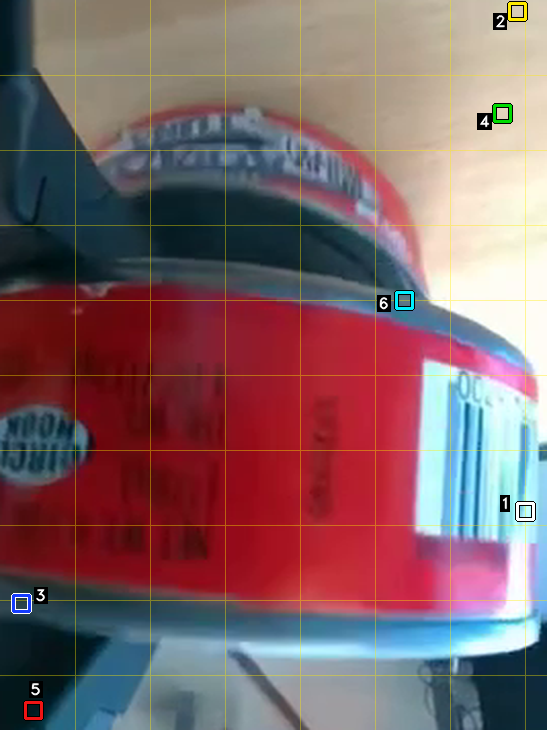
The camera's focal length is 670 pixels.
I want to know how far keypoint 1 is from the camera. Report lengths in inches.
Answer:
Looks like 3.3 inches.
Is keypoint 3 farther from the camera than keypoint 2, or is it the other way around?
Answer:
Keypoint 2 is deeper.
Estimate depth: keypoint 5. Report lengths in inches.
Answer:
Somewhere near 2.4 inches.
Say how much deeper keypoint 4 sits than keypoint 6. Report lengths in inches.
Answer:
Keypoint 4 sits 2.4 inches further back.
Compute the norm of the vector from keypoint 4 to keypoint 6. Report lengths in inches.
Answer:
It's about 3.2 inches.
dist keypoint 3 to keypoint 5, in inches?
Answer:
About 0.5 inches apart.
